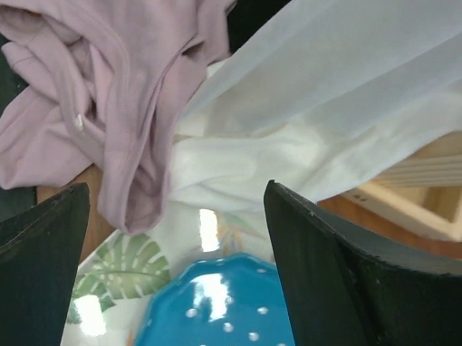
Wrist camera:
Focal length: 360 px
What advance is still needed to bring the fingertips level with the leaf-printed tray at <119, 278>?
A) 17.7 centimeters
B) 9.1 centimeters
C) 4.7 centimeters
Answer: C) 4.7 centimeters
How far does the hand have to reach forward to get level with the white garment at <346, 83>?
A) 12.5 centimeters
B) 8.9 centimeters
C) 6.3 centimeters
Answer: C) 6.3 centimeters
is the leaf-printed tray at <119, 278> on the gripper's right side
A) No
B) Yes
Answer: A) No
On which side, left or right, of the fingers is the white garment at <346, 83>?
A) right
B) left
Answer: A) right
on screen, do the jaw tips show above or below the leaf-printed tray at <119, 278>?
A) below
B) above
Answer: B) above
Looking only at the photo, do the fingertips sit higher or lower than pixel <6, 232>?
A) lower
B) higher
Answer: B) higher
